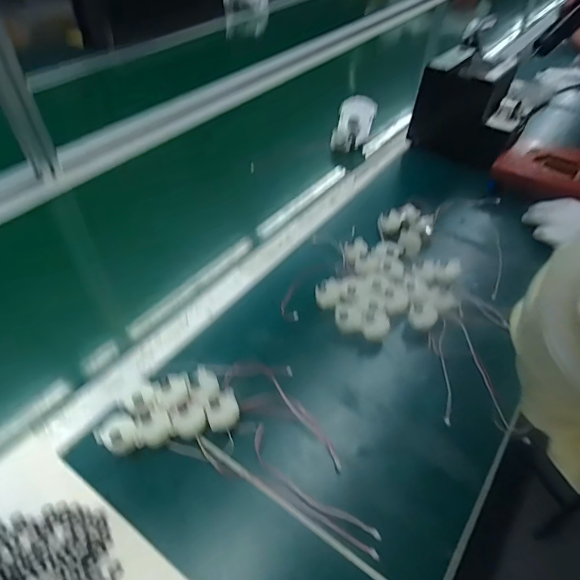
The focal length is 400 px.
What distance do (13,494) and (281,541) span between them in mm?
249

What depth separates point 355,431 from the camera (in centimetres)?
40.7

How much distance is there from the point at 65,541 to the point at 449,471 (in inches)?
14.09

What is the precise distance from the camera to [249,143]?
0.88 meters

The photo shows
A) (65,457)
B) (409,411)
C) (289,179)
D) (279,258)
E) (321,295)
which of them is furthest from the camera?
(289,179)

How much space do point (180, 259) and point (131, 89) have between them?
2.605 feet

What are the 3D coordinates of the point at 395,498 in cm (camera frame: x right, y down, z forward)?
(9.8, 19.5, 36.4)

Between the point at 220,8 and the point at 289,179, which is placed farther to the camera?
the point at 220,8

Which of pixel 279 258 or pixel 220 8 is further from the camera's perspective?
pixel 220 8

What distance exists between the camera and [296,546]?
0.33m

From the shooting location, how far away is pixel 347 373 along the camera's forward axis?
1.535ft

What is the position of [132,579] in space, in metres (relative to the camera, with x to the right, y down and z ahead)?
(-0.129, 0.238, 0.304)

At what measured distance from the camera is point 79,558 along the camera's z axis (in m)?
0.31

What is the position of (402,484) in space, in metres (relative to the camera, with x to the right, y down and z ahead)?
(0.107, 0.186, 0.376)

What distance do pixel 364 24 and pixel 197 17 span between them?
557 millimetres

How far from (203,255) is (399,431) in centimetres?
66.0

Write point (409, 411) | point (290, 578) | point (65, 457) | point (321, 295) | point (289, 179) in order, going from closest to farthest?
point (290, 578)
point (65, 457)
point (409, 411)
point (321, 295)
point (289, 179)

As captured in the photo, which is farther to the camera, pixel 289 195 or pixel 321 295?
pixel 289 195

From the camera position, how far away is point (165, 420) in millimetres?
384

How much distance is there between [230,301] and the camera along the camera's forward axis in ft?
1.76

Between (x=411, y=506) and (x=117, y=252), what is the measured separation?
2.591ft

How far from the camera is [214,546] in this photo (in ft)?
1.07

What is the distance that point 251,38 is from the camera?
1.64 meters
